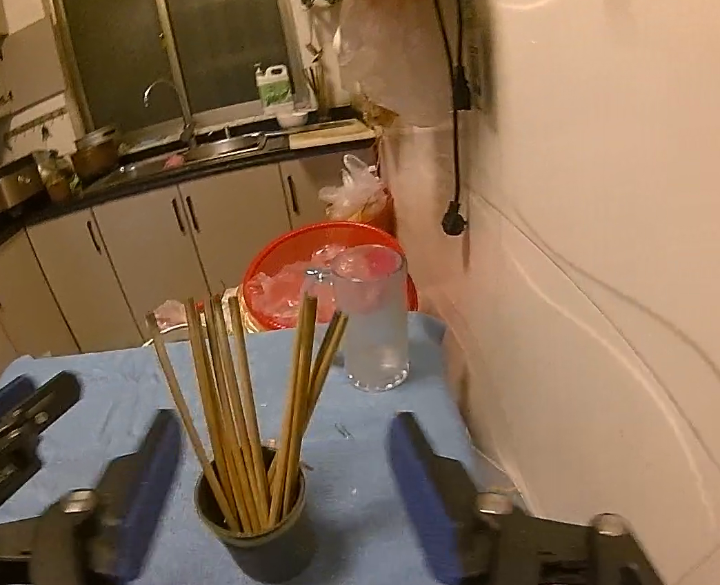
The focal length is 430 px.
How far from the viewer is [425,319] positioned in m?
0.629

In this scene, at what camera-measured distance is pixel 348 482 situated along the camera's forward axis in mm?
373

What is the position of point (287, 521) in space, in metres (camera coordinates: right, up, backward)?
(-0.042, -0.150, -0.246)

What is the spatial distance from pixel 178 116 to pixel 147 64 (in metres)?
0.315

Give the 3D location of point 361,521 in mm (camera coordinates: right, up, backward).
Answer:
(8, -201, -335)

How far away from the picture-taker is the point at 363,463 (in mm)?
392

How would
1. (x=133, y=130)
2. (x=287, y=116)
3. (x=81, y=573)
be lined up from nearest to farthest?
1. (x=81, y=573)
2. (x=287, y=116)
3. (x=133, y=130)

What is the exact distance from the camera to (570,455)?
38.0cm

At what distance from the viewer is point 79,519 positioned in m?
0.067

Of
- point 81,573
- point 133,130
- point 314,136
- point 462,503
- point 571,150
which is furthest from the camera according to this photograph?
point 133,130

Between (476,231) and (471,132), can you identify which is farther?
(476,231)

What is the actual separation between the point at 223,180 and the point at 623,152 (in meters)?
1.311

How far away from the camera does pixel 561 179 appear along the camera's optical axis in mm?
355

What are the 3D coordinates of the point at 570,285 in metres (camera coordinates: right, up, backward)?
(0.203, 0.008, -0.370)

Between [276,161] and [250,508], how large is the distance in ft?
4.083

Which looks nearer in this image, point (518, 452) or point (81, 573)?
point (81, 573)

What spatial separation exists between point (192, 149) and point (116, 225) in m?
0.457

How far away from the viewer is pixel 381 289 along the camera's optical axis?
1.364 feet

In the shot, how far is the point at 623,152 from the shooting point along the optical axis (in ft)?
0.836

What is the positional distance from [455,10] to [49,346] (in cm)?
178.6

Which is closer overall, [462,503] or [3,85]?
[462,503]

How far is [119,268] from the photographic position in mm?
1462

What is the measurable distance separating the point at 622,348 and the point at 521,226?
8.13 inches
